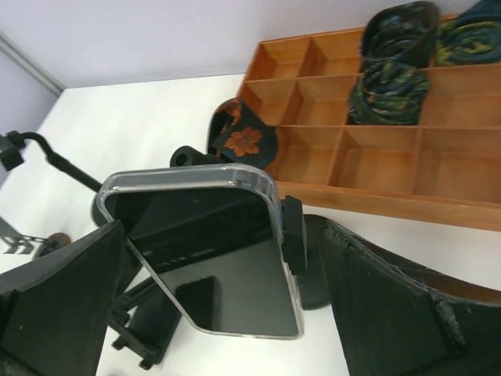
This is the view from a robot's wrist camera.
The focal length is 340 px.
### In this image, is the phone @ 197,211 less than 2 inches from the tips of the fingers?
yep

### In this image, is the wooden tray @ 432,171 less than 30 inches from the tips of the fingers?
yep

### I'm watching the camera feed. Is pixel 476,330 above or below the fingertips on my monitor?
below

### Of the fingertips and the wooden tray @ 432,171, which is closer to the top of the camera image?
the wooden tray @ 432,171

